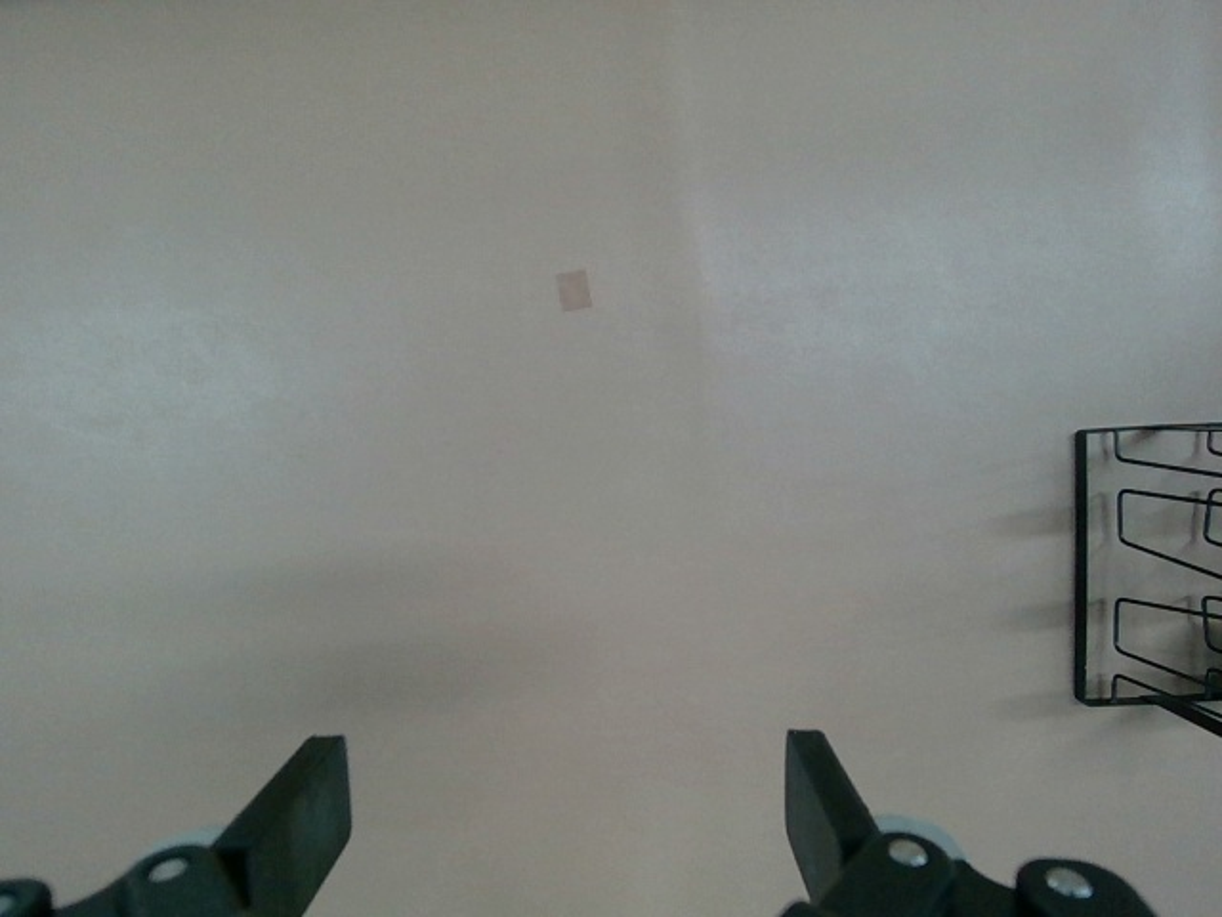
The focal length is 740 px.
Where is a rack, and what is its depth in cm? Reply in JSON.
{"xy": [1148, 482], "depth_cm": 59.1}
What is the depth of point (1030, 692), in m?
0.605
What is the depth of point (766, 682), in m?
0.602
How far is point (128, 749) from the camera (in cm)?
60.1
